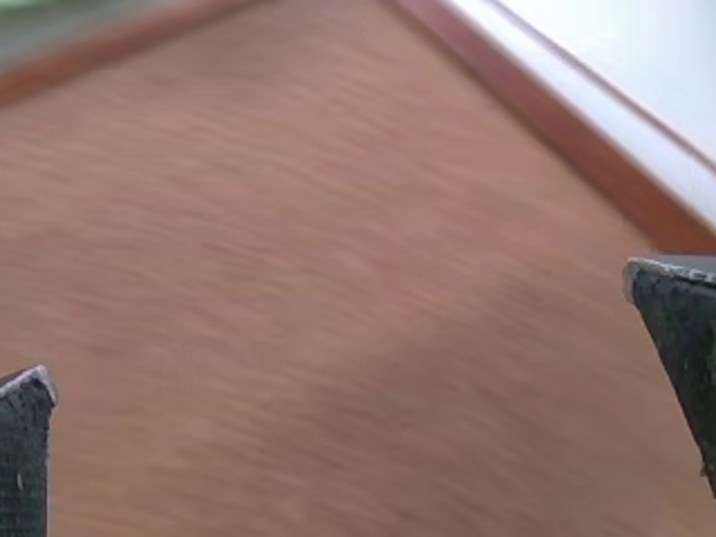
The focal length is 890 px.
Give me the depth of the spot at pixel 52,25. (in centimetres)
36.4 cm
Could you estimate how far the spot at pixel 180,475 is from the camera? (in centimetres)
23.6 cm
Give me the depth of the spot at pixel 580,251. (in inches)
11.5 in
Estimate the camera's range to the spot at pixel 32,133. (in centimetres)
32.3 cm
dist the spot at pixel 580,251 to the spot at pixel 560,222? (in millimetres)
13 mm
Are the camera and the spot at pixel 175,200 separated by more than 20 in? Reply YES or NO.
NO
